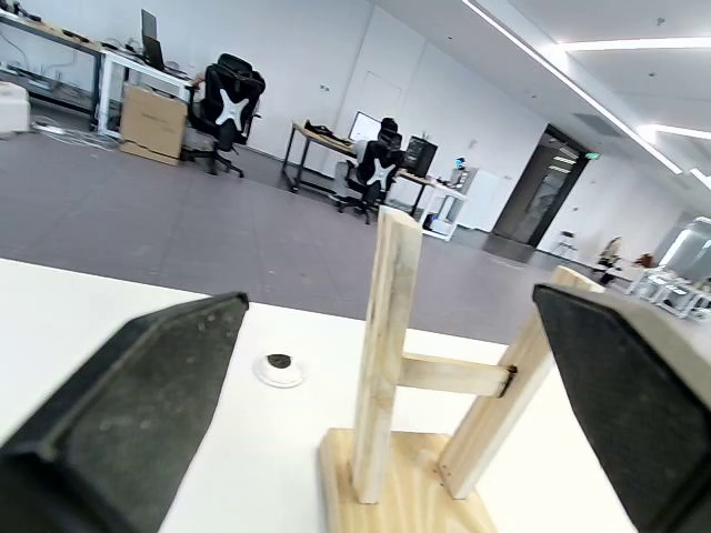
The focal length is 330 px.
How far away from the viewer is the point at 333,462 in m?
0.268

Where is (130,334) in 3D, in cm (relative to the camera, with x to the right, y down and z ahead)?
(-4.1, 0.9, 5.8)

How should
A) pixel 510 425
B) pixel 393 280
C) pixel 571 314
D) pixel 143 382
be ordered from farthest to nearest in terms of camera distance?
pixel 510 425, pixel 393 280, pixel 571 314, pixel 143 382

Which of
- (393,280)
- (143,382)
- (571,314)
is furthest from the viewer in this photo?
(393,280)

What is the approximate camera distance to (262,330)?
1.406 feet

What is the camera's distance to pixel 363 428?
0.737ft

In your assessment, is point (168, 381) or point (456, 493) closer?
point (168, 381)

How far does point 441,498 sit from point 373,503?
66mm

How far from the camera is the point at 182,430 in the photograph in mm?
68

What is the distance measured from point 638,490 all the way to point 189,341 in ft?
0.296

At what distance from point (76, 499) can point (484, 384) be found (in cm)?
24.4

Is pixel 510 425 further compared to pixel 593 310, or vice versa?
pixel 510 425

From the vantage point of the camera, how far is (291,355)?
1.346ft

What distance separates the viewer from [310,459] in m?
0.302

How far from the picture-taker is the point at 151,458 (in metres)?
0.058

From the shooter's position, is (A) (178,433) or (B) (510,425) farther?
(B) (510,425)

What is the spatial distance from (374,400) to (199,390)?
0.496 ft

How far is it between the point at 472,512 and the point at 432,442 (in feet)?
0.212

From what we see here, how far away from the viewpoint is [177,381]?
66 millimetres

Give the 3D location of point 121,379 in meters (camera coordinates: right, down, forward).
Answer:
(-0.038, 0.014, 0.051)

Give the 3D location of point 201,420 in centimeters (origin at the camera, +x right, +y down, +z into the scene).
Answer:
(-3.8, 3.1, 7.6)

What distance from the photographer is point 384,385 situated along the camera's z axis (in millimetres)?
208

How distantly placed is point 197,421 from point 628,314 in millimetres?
92
